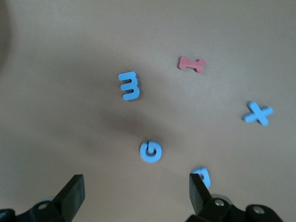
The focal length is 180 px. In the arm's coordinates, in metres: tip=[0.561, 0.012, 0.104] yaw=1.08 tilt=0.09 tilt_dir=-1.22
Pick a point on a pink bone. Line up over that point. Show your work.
Pink bone: at (192, 64)
Going straight down, the gripper lands at: (145, 139)
Gap right in the picture ~ 0.065 m
Gap up in the picture ~ 0.106 m
Picture right, in the arm's axes = (cos(yaw), sin(yaw)) = (cos(1.08), sin(1.08)) = (0.471, 0.882)
Picture up, in the arm's axes = (-sin(yaw), cos(yaw)) = (-0.882, 0.471)
Move = gap right * picture right + gap up * picture up = 0.065 * (0.471, 0.882) + 0.106 * (-0.882, 0.471) = (-0.063, 0.107) m
Goal = tip + move = (0.561, 0.012) + (-0.063, 0.107) = (0.498, 0.119) m
Length of the move = sqrt((-0.063)**2 + 0.107**2) = 0.124 m
Lined up before moving (within 0.02 m)? 0.124 >= 0.02, so no
